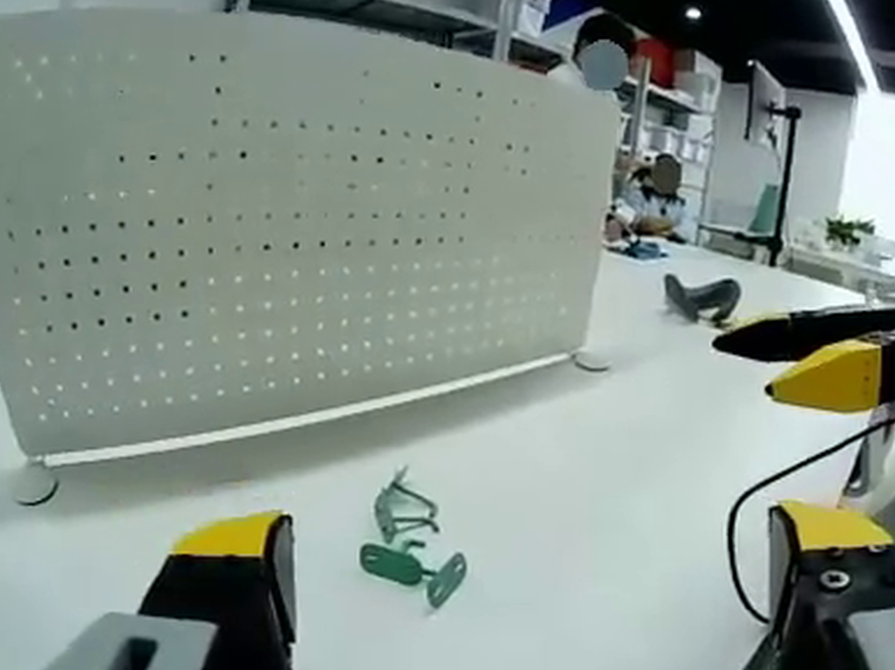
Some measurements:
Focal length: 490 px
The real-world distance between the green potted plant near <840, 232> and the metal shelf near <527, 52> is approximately 284.8 cm.
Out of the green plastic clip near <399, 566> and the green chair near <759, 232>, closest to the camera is the green plastic clip.
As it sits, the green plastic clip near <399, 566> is 2.0 cm tall.
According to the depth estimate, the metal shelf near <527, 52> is 301.8 cm from the camera.
